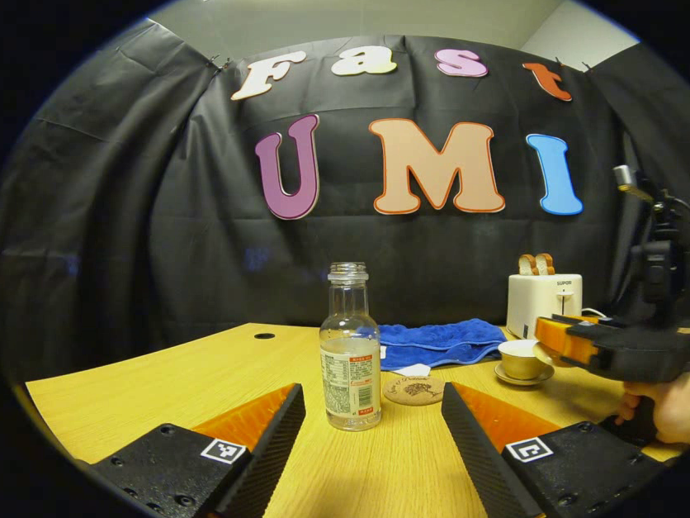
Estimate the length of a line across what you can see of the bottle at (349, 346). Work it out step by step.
Physical size ~ 5.4 cm
Opposite edges: (320, 347), (380, 346)
Apparent size = sqrt((380 - 320)**2 + (347 - 346)**2) = 60 px
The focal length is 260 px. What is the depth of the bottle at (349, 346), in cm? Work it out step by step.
Distance from the camera = focal length * physical size / apparent size = 260 * 5.4 / 60 = 23.4 cm
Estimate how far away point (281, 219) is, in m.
0.681
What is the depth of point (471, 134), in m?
0.607
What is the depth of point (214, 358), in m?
0.429
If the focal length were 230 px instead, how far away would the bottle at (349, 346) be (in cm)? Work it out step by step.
Distance from the camera = focal length * physical size / apparent size = 230 * 5.4 / 60 = 20.7 cm
